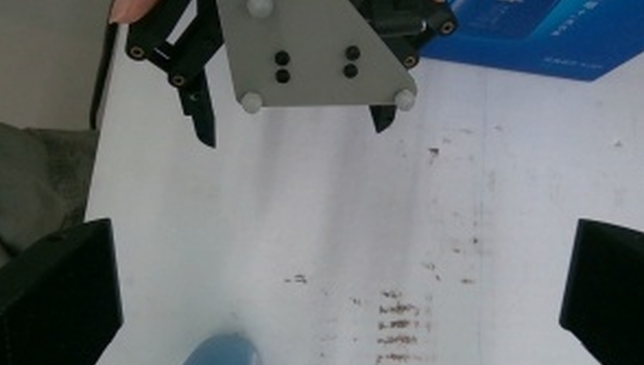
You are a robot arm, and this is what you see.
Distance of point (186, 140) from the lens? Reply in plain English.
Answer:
363 mm from the camera.
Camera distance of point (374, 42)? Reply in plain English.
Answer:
That's 161 mm.
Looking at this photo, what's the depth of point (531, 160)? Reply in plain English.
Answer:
It's about 390 mm away.
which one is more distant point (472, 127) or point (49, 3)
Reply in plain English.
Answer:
Point (49, 3), it's more distant.
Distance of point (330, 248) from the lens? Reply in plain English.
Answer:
356 mm or so.
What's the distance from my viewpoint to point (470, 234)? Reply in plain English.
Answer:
370 mm from the camera.
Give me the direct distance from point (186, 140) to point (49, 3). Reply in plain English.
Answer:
About 958 mm, straight-line.
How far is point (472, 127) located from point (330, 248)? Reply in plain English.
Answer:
Straight line: 151 mm.
